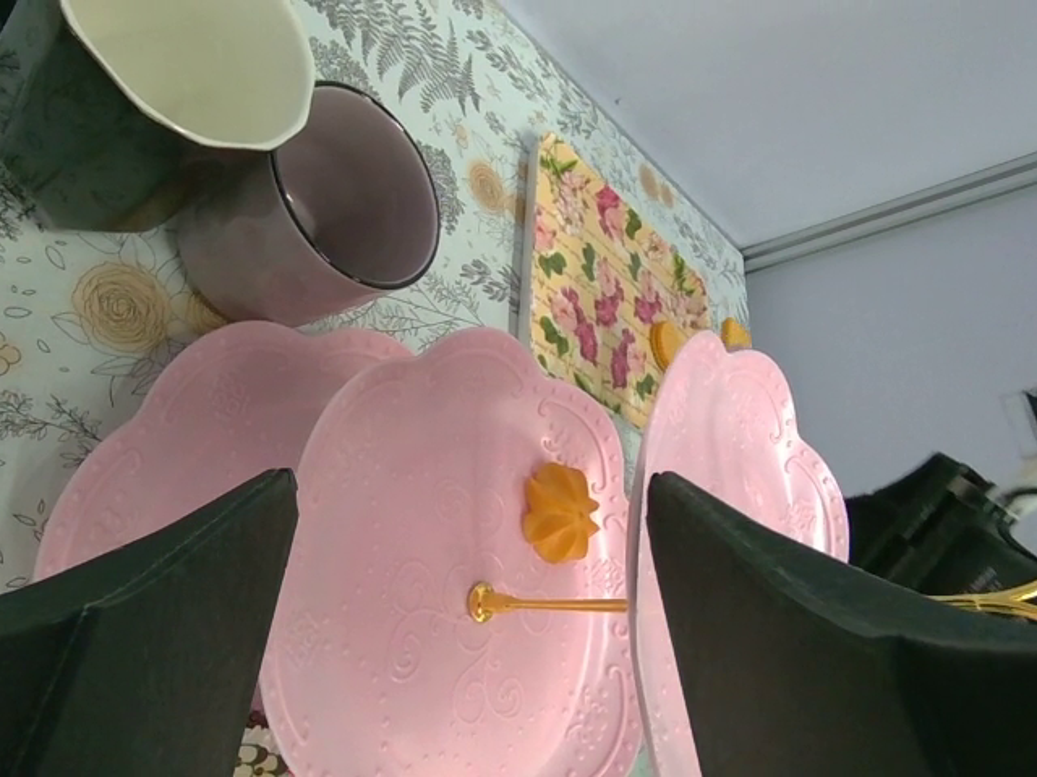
Prompt: Would a robot be mistaken if it reported that the flower-shaped orange sweet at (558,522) appears left of the mauve mug in the camera image?
Response: Yes.

Prompt: Is a leftward sweep from the image centre the one that risks meeting the mauve mug?
Response: Yes.

Prompt: Suppose the image is mirrored top-to-bottom; is the mauve mug then positioned lower in it than the flower-shaped orange sweet?
Response: Yes.

